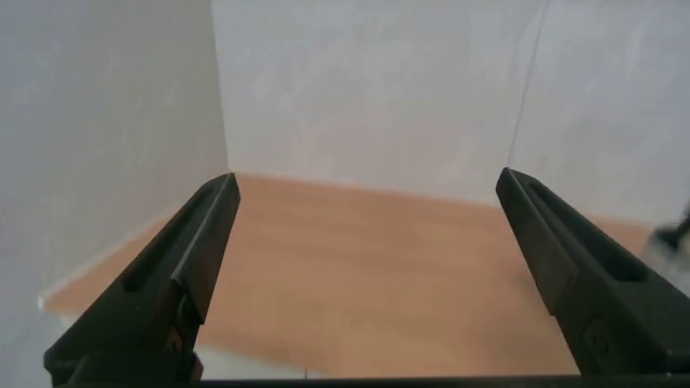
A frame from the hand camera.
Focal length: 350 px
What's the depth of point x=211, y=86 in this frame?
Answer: 0.928 metres
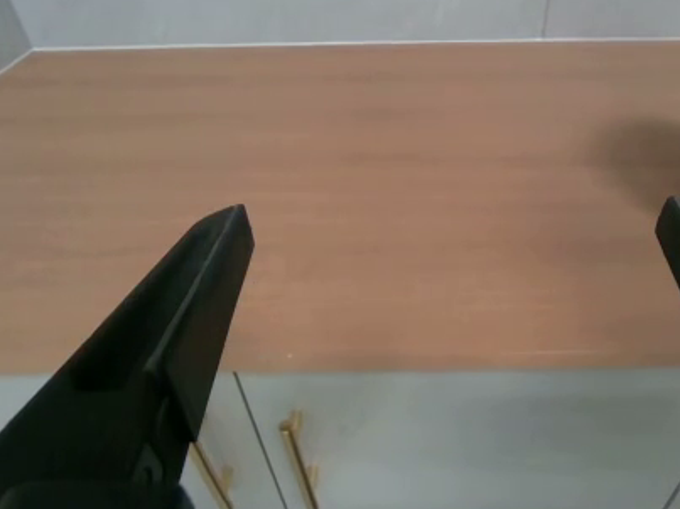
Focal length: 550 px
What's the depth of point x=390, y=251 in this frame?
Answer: 0.443 metres
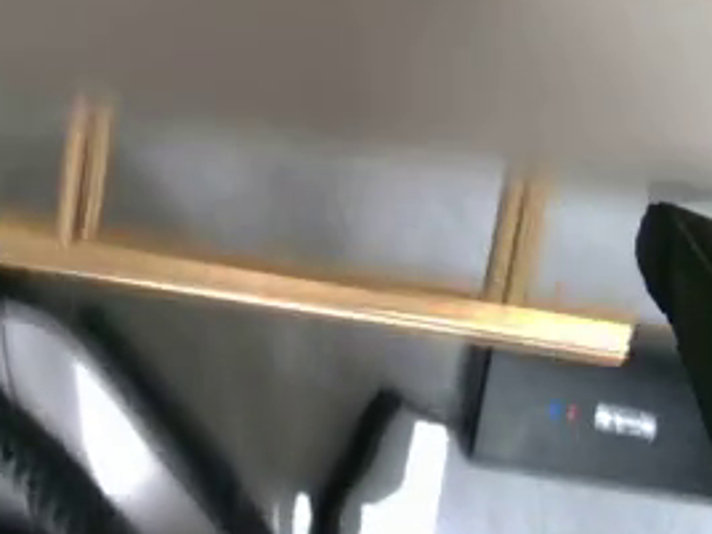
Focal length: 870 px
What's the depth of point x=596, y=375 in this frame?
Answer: 0.659 metres
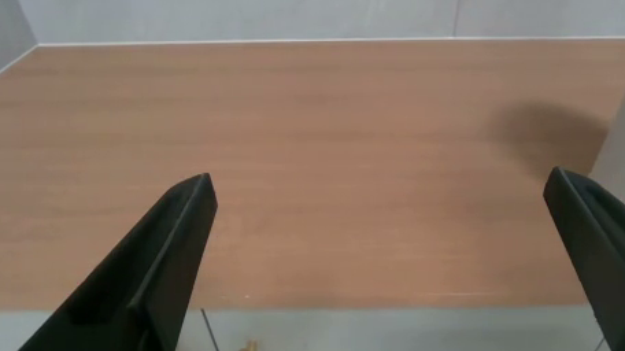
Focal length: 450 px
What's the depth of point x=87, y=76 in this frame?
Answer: 0.741 metres
